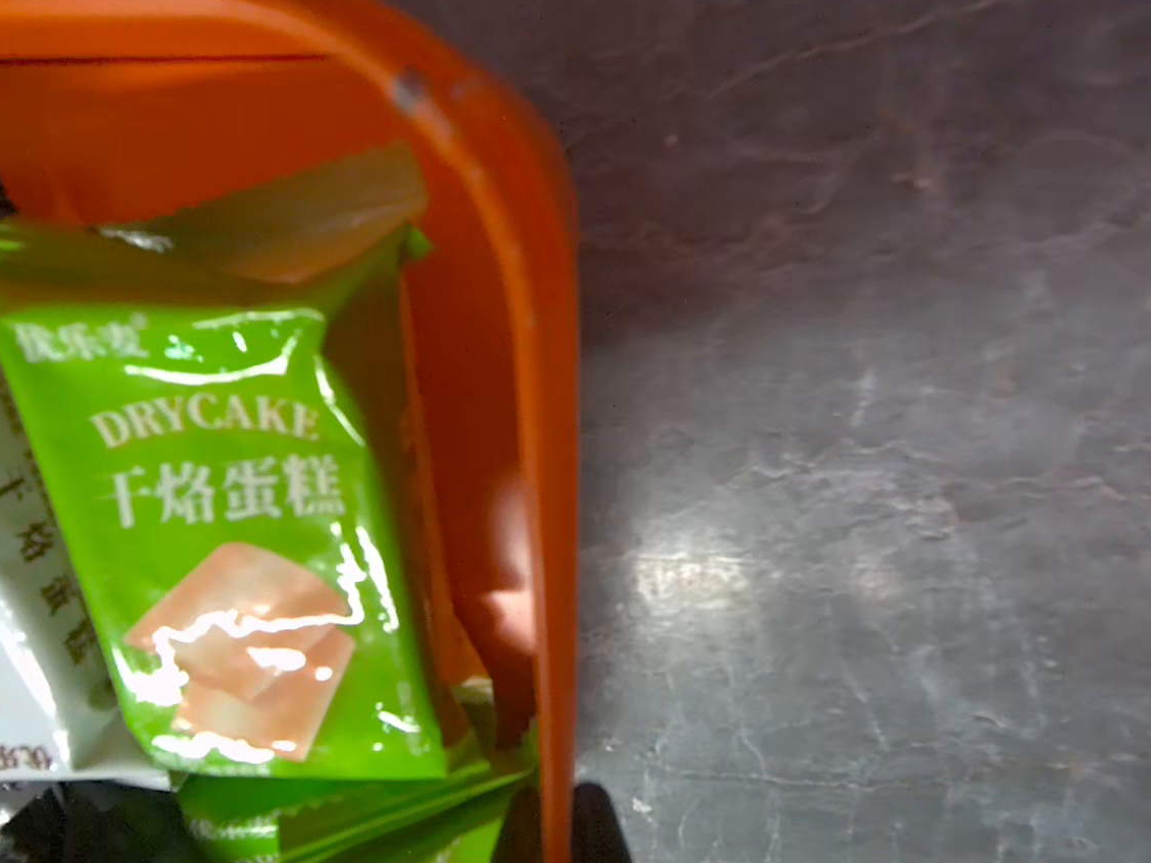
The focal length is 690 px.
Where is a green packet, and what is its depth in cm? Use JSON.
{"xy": [208, 394], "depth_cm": 7.6}
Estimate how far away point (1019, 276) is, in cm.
13.1
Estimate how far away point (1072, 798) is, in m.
0.167
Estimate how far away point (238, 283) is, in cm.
7.5
